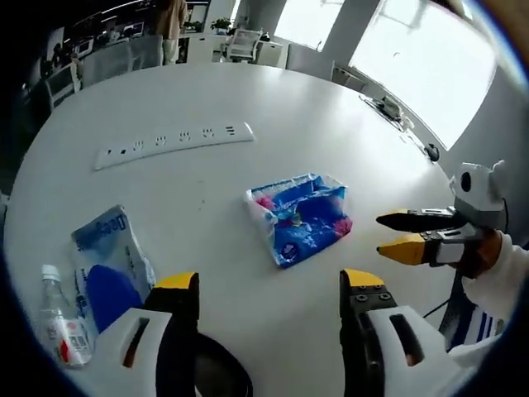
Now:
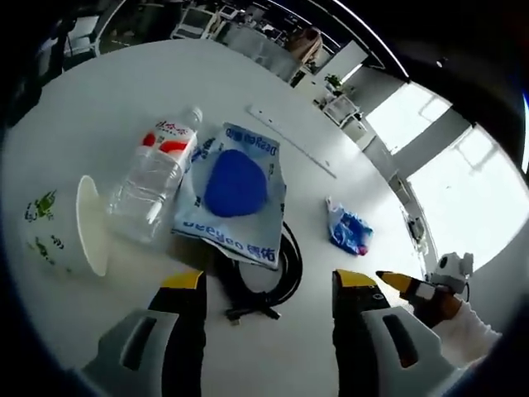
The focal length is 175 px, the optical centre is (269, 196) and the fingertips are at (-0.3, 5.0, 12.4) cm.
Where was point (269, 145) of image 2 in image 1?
[112, 220]
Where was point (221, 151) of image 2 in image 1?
[87, 278]
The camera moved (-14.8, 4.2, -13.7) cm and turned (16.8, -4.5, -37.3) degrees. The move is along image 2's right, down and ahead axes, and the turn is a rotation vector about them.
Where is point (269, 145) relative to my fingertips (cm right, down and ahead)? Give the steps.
Match in image 1: (112, 220)
Lens distortion: too large to triangulate
Depth ≈ 27.8 cm
Right of the camera ≈ -0.1 cm
Down from the camera ≈ -8.4 cm
Offset = (right, down, depth) - fingertips = (-0.1, -8.4, 27.8) - (-0.3, 5.0, 12.4) = (0.2, -13.4, 15.4) cm
Between the fingers? no
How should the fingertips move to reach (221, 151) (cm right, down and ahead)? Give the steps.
Match in image 1: (87, 278)
Lens distortion: too large to triangulate
Depth ≈ 23.3 cm
Right of the camera ≈ -6.7 cm
Down from the camera ≈ -6.3 cm
Offset = (right, down, depth) - fingertips = (-6.7, -6.3, 23.3) - (-0.3, 5.0, 12.4) = (-6.4, -11.3, 10.9) cm
Between the fingers? no
